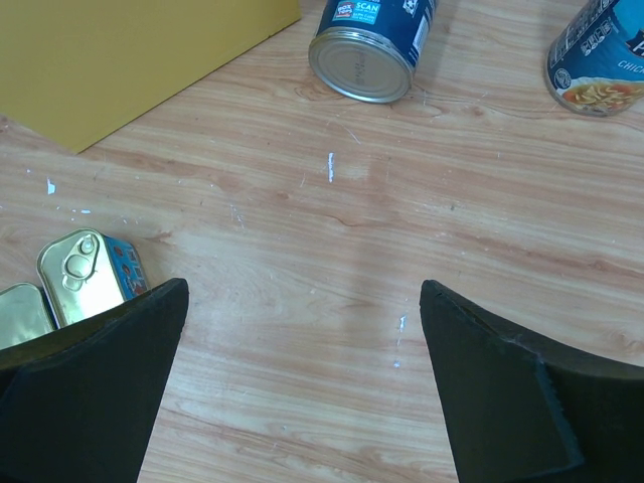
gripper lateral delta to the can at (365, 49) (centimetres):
right 3.9
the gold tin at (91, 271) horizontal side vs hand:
left
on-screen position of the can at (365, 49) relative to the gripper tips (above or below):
above
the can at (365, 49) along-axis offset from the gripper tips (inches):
7.7
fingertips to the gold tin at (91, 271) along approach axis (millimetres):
84
